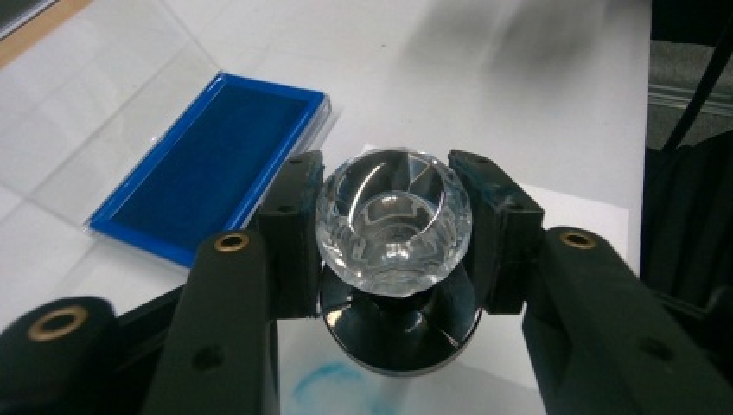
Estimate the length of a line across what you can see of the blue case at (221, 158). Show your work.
True size ≈ 13.1 cm
Opposite edges: (142, 248), (286, 87)
Size in the image = √((286 - 142)² + (248 - 87)²) = 216 px
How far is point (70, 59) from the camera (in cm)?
32.3
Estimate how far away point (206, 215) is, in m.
0.200
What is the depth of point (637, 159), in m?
0.209
